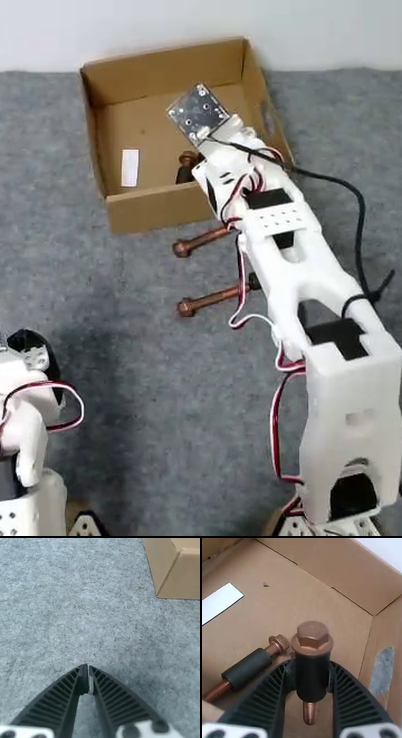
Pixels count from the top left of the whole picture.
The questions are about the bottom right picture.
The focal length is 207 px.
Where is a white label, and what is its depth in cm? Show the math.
Pixel: (212, 605)
Edges: (207, 596), (218, 613)
Apparent size = √((218 − 207)² + (613 − 596)²) = 20 px
Physical size ≈ 1.8 cm
Depth = focal length × physical size ÷ apparent size = 207 × 1.8 ÷ 20 = 18.6 cm
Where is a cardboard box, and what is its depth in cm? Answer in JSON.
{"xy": [324, 553], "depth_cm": 22.2}
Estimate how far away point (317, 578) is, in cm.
24.6
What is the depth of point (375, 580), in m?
0.225
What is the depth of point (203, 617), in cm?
16.9
